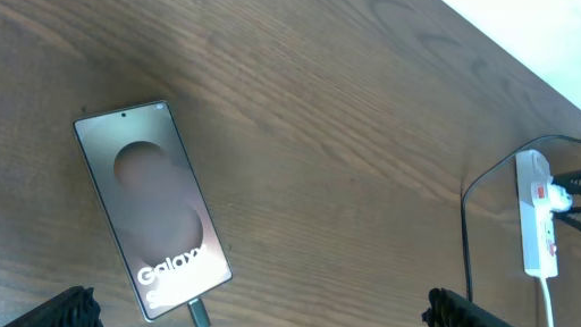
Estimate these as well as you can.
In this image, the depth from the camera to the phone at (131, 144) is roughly 289 mm.
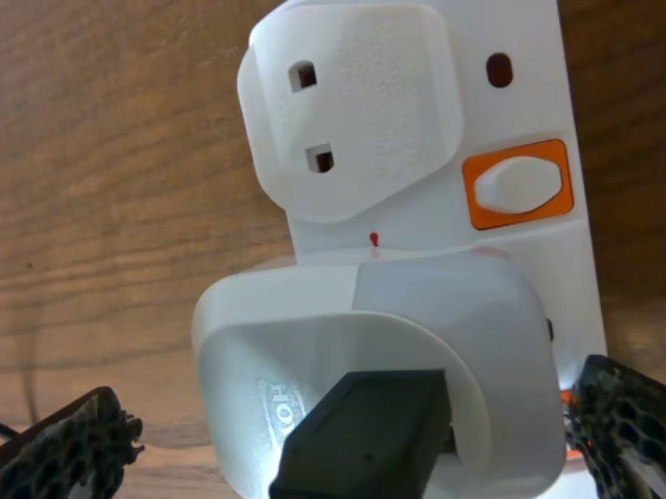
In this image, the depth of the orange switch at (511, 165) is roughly 93 mm.
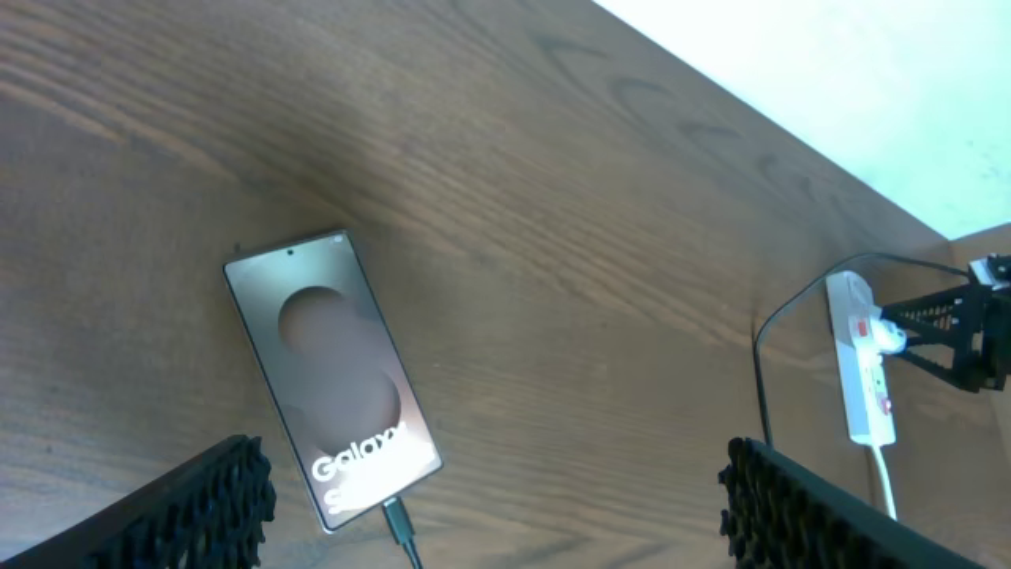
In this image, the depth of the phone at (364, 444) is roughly 301 mm.
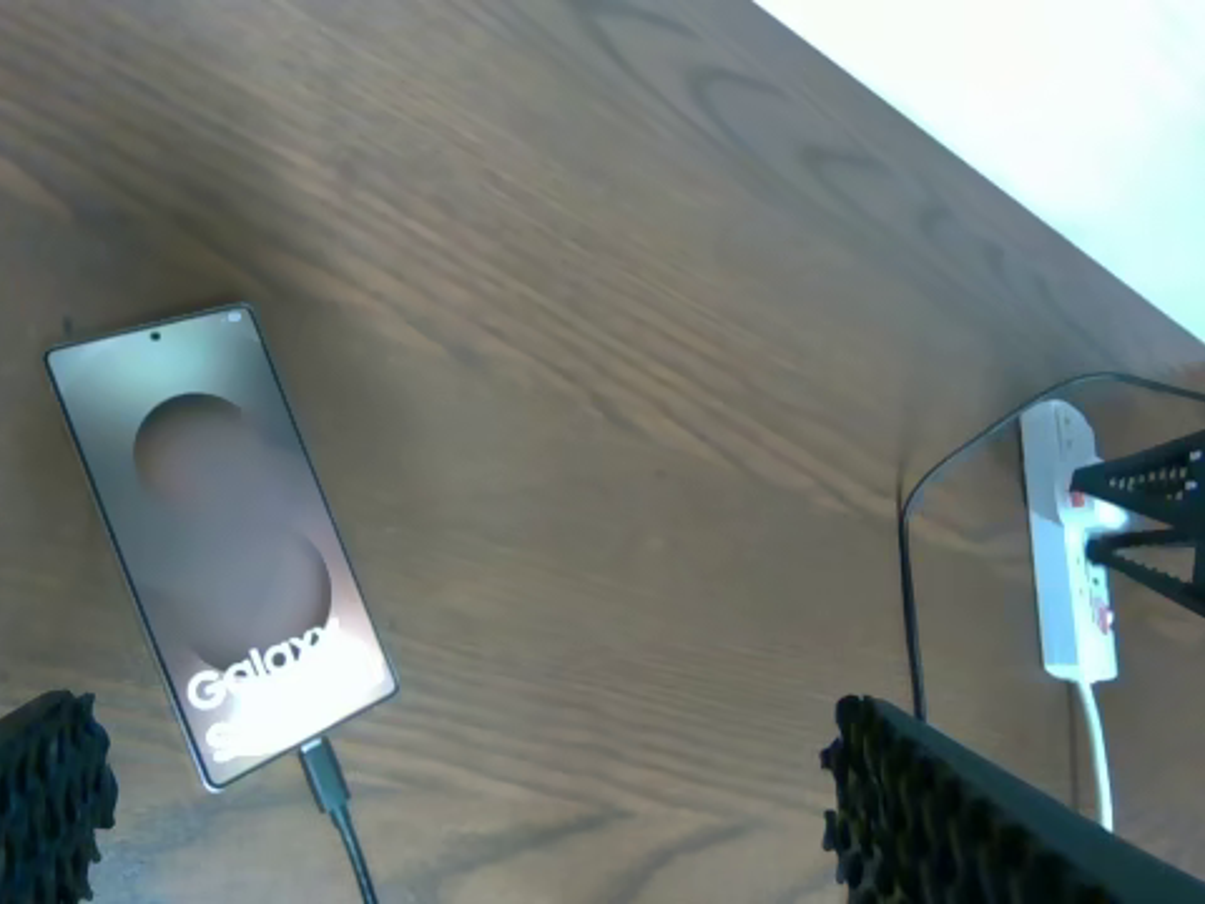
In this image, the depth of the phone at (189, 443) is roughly 292 mm.
